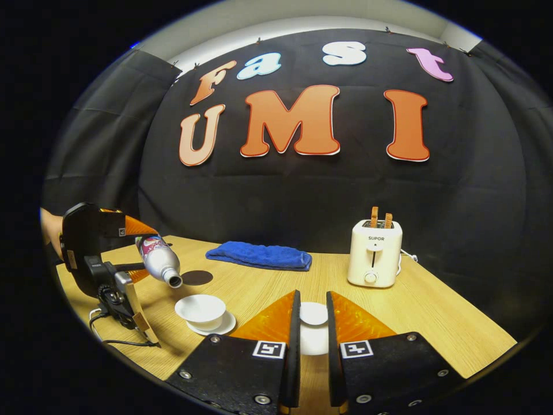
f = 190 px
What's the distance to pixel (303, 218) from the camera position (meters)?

0.622 m

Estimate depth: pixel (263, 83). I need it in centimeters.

62.0 cm

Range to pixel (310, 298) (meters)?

0.346 m

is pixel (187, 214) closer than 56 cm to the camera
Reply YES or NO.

NO

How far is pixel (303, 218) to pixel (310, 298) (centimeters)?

33.1 cm

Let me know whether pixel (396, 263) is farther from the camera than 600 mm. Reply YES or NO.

NO

